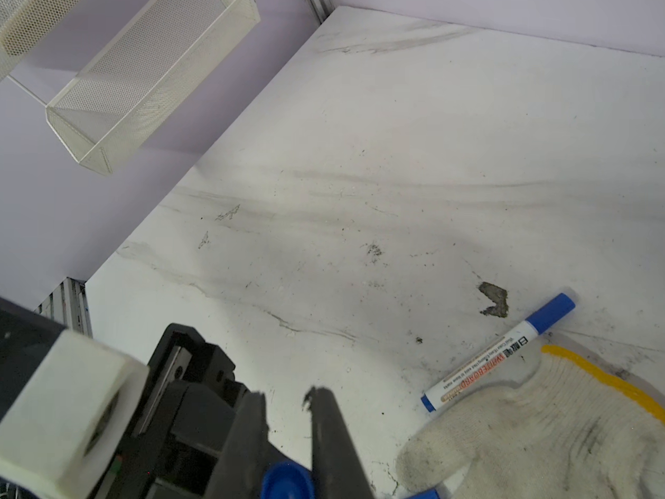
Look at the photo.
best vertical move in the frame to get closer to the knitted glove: down
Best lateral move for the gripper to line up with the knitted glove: right.
